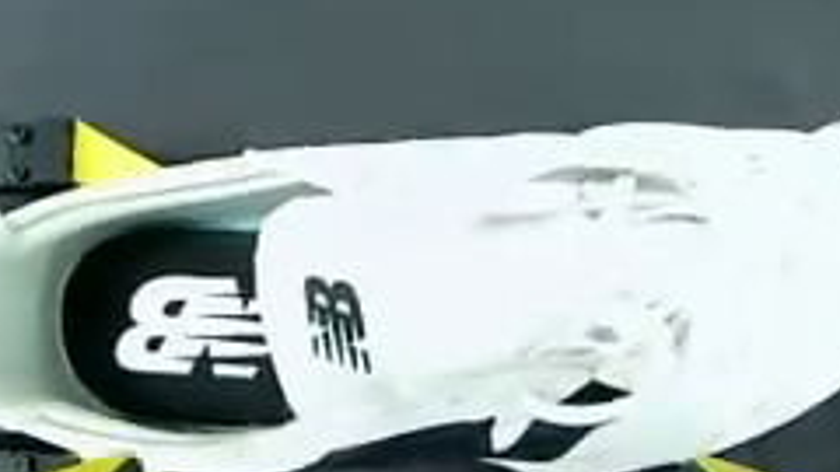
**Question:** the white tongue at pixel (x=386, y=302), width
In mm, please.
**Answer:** 40 mm

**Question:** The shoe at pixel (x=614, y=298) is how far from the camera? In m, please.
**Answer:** 0.160 m

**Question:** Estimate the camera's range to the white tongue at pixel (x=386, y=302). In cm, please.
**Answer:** 15.8 cm

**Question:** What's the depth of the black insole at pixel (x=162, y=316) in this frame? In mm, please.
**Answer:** 209 mm

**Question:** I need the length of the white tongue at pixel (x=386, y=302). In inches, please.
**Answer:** 2.5 in

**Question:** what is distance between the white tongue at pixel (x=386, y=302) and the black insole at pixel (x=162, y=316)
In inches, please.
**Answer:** 3.4 in

